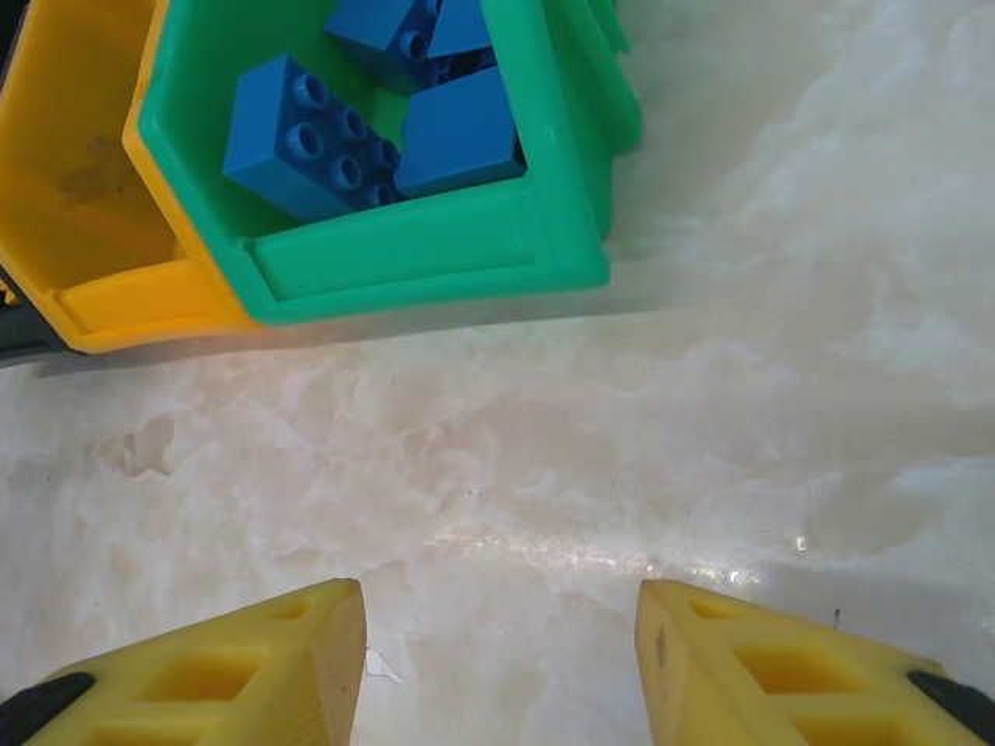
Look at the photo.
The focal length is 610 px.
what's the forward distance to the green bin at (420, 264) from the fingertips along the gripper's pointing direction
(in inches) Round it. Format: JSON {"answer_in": 4}
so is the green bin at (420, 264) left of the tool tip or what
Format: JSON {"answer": true}
